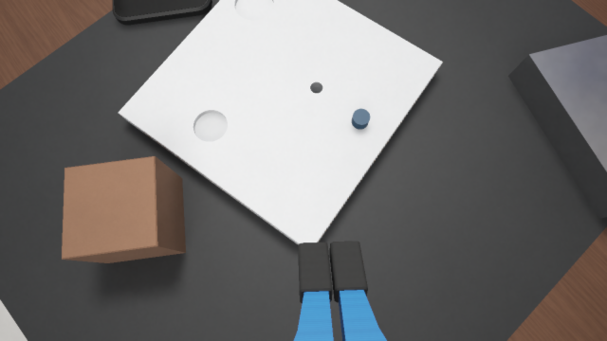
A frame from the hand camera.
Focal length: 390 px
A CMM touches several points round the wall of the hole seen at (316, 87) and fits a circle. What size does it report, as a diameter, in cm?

0.8cm

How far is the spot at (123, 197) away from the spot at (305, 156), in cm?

10.6cm

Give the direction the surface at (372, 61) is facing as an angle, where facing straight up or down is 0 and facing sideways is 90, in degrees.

0°

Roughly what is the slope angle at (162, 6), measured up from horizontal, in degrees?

0°

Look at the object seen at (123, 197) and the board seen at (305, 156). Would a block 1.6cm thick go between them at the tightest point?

no

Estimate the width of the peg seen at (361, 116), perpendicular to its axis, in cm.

1.1cm

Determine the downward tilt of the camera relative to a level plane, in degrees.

74°

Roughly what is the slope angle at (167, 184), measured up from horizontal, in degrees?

90°

